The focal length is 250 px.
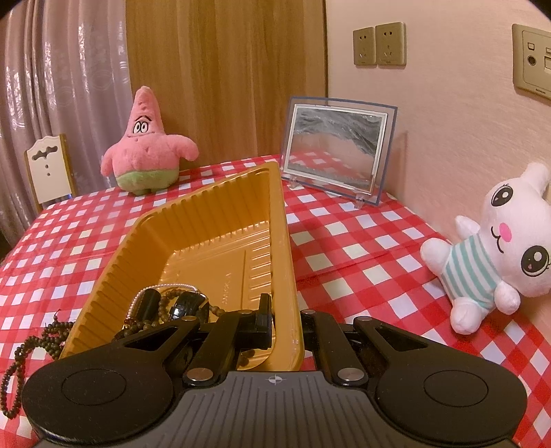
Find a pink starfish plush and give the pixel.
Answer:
[146, 148]

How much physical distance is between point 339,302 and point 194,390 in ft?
0.751

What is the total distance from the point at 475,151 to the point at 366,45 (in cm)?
31.4

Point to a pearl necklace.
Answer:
[167,285]

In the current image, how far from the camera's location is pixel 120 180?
0.489m

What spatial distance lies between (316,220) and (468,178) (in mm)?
242

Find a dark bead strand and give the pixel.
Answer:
(31, 341)

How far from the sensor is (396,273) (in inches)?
11.27

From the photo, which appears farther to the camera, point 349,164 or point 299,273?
point 349,164

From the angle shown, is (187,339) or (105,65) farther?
(105,65)

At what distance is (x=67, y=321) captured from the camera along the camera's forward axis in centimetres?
23.6

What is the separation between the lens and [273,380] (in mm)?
54

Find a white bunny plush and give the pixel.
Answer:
[499,252]

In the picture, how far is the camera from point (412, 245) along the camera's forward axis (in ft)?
1.069

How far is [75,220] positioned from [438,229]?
2.357ft

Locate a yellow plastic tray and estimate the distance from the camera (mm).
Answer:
(220, 221), 279 mm

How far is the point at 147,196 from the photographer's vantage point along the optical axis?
51.4 centimetres

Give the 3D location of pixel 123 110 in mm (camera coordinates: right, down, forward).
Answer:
(-867, -726, 1140)

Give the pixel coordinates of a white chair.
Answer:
(48, 169)

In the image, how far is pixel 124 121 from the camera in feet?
3.855

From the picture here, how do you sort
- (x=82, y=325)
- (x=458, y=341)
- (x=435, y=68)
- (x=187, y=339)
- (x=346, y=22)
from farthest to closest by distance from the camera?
(x=346, y=22)
(x=435, y=68)
(x=458, y=341)
(x=82, y=325)
(x=187, y=339)

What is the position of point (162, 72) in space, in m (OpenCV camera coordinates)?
(-0.267, -0.391, 0.472)

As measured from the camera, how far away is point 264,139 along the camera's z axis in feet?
2.103
